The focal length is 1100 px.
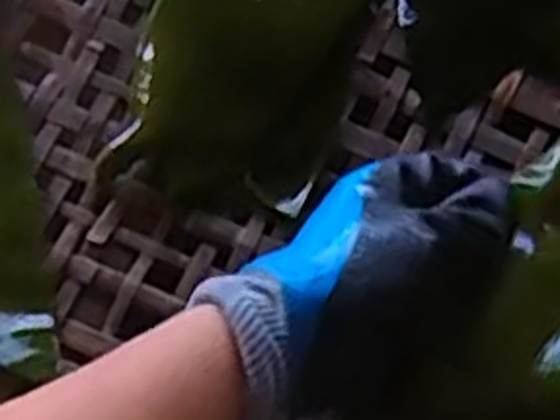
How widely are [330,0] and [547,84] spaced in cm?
11.1

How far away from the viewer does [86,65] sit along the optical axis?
1.804ft

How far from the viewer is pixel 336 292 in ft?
1.343

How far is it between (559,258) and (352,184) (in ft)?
0.320

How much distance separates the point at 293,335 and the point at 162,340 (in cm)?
4.7

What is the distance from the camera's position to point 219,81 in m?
0.516

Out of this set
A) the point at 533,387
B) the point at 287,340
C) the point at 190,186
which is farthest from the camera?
the point at 190,186

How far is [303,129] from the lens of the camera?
516mm

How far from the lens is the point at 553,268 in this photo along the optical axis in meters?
0.467

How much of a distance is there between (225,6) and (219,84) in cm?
3.8

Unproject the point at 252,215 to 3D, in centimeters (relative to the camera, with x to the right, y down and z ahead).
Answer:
(-1.2, 0.3, 51.5)

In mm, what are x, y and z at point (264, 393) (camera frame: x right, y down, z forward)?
(-5, 66, 396)

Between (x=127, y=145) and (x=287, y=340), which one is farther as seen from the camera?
(x=127, y=145)

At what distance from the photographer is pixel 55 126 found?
0.542 meters

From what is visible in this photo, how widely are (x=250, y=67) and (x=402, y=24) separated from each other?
77 mm

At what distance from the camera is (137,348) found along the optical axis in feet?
1.262

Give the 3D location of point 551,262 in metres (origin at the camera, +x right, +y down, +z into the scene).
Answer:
(0.117, 0.023, 0.468)

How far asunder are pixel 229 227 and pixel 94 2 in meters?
0.135

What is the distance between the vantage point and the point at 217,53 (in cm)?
51.9

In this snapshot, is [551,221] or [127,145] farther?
[127,145]

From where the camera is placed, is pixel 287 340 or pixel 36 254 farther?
pixel 36 254

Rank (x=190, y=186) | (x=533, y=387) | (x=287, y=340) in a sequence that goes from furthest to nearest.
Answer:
(x=190, y=186)
(x=533, y=387)
(x=287, y=340)

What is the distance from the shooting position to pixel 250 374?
0.391 metres
